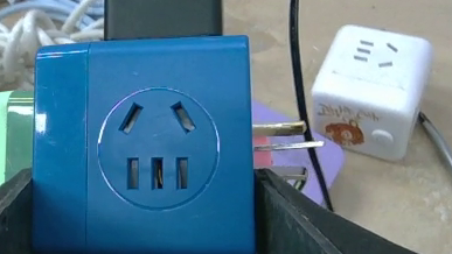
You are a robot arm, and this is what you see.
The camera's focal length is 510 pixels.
[request] Suppose a toy car drives from the white cube socket straight to the photo's right side. Does it have to cross the middle of the photo?
[reply] no
[request] Which way should the gripper drift, left or right, to bump into the white cube socket?
[reply] right
